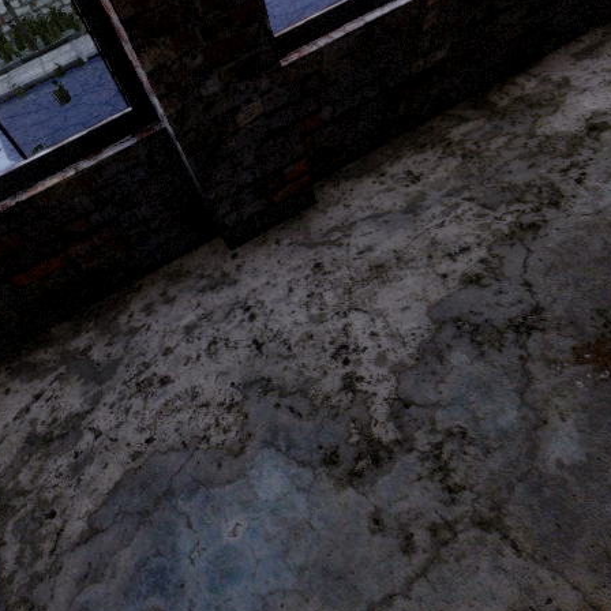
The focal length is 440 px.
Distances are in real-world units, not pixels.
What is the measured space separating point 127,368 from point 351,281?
1.22 metres

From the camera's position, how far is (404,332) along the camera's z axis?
1.92 m

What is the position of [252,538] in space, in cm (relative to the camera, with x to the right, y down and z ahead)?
(-19, 82, 146)

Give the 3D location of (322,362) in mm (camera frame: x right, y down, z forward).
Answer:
(73, 259, 1910)

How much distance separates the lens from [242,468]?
5.42 feet

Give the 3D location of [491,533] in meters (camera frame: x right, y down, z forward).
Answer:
(0.58, 0.71, 1.31)

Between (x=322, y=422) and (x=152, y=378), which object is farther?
(x=152, y=378)

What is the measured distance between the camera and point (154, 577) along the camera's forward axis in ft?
4.74

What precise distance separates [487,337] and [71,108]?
1034cm

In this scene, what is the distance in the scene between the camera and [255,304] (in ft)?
7.41

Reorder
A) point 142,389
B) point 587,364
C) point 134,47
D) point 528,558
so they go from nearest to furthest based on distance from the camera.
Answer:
point 528,558, point 587,364, point 134,47, point 142,389

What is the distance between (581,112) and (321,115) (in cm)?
149

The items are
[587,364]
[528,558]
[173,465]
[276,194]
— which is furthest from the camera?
[276,194]

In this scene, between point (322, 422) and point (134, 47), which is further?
point (134, 47)

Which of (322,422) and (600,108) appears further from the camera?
(600,108)

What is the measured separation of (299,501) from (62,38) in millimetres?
16511

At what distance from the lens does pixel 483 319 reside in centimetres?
186

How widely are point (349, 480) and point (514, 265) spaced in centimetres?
122

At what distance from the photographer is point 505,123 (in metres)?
2.79

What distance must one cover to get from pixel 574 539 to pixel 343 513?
2.27 feet

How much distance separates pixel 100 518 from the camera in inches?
64.7

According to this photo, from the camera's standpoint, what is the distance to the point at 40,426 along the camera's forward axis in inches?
80.7

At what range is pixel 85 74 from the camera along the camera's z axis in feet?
35.5
